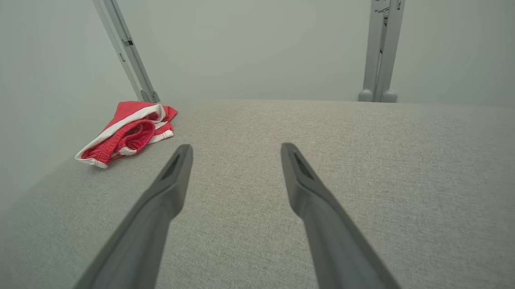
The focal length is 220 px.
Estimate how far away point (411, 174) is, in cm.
25.0
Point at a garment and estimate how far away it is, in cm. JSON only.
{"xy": [139, 127], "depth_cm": 43.3}
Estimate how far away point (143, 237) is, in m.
0.063
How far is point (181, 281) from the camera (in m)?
0.223
